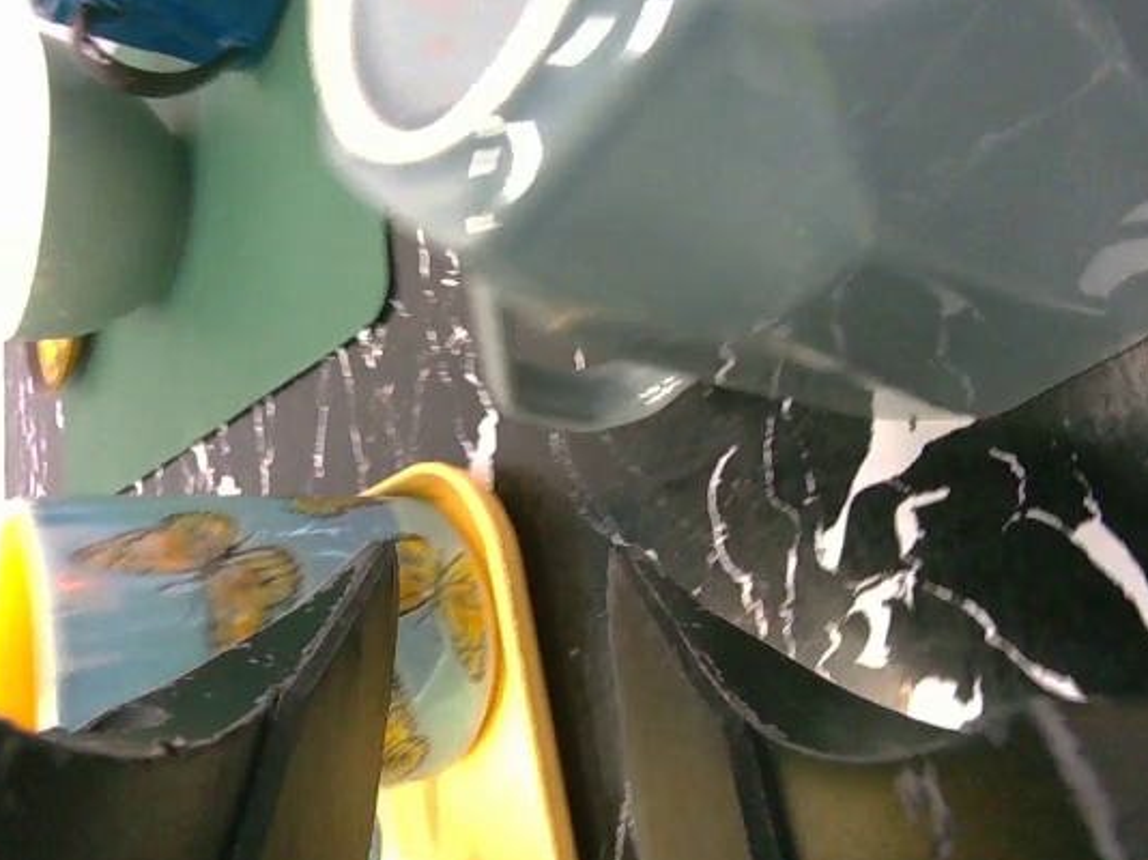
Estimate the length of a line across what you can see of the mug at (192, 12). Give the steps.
Actual span ~ 9.3 cm
Edge pixels: (37, 12), (280, 12)
Apparent span = 280 - 37 = 243 px
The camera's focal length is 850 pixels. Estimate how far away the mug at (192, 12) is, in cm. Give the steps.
Distance from the camera = focal length * actual span / apparent span = 850 * 9.3 / 243 = 32.5 cm
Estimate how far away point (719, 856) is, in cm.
7.2
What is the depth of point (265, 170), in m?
0.37
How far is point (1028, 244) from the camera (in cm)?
9.3
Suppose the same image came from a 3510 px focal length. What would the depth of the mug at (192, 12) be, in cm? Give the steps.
Distance from the camera = focal length * actual span / apparent span = 3510 * 9.3 / 243 = 134.3 cm
